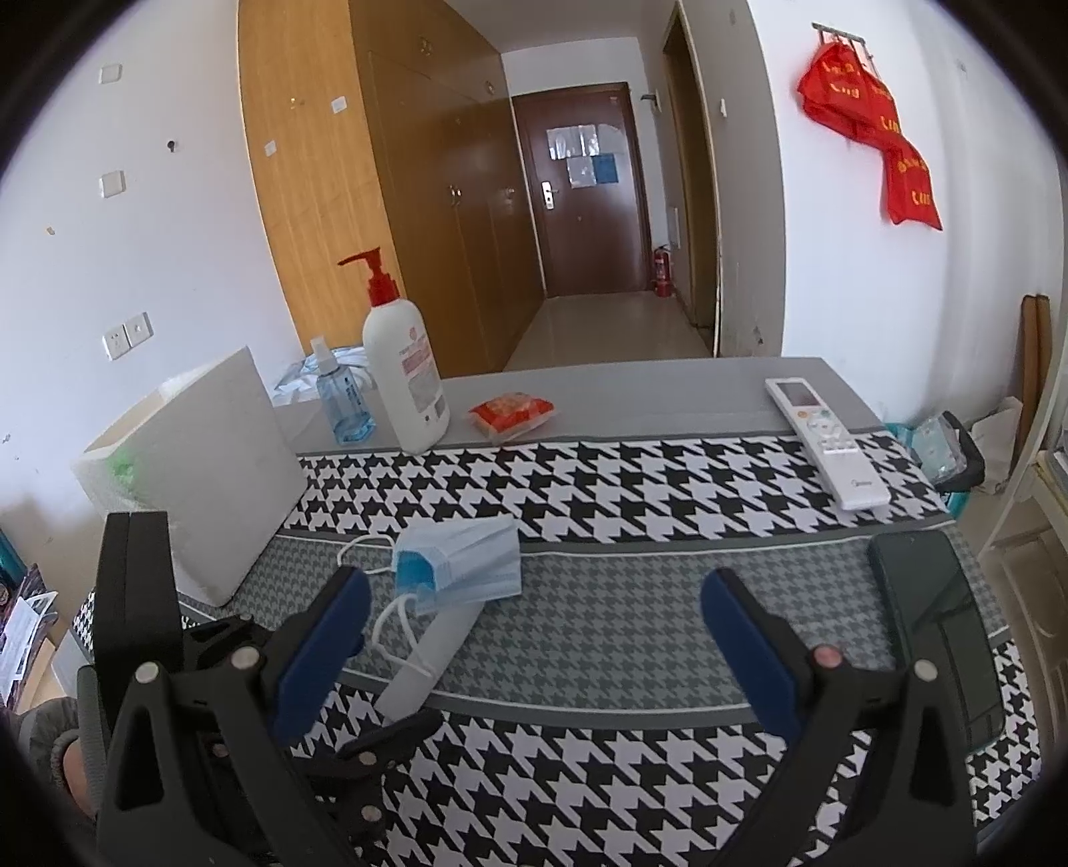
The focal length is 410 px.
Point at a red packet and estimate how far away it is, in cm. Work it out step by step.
Location: (510, 414)
Edge pixels: (478, 428), (549, 401)
Apparent size = √((549 − 478)² + (428 − 401)²) = 76 px
Real size ≈ 7.2 cm
Depth = focal length × real size ÷ apparent size = 410 × 7.2 ÷ 76 = 38.8 cm
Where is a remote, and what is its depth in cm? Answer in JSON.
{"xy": [828, 439], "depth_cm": 27.0}
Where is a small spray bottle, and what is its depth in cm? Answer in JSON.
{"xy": [336, 399], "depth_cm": 41.0}
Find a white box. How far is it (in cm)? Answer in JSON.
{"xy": [199, 467], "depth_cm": 24.2}
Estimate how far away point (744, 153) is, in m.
1.016
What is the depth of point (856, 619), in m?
0.167
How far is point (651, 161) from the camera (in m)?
2.775
